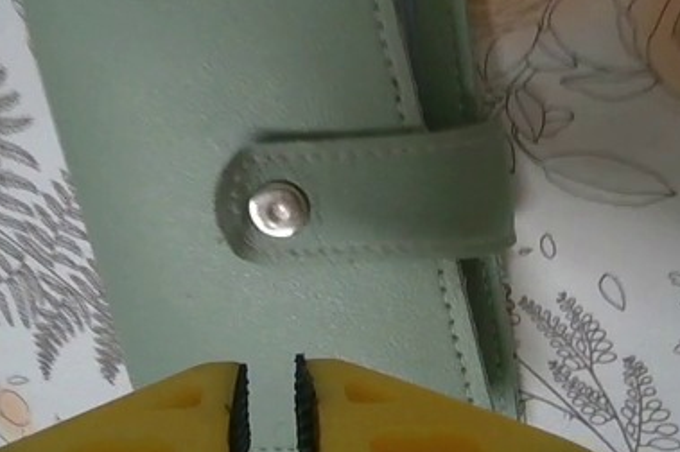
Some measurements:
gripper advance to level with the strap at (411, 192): 2.7 cm
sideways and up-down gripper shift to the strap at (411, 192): 2.3 cm to the right, then 1.5 cm up
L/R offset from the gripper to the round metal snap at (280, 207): 0.2 cm to the right
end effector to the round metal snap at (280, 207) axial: 3.1 cm
